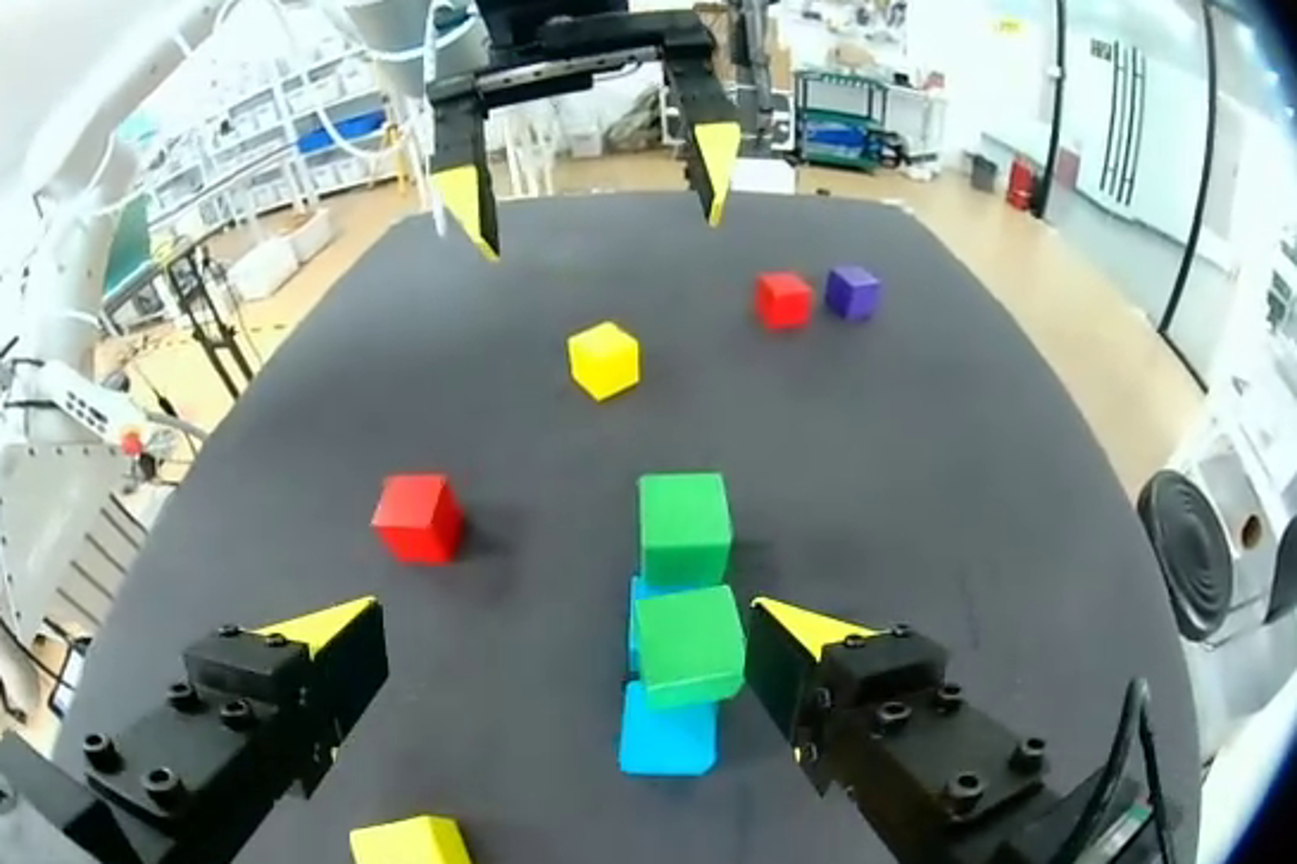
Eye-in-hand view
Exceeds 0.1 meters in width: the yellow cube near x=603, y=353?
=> No
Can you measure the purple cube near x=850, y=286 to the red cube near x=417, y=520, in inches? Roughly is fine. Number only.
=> 13
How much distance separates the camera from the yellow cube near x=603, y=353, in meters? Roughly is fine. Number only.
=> 0.29
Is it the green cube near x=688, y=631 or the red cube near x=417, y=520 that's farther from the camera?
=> red cube
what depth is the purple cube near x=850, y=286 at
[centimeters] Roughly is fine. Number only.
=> 32
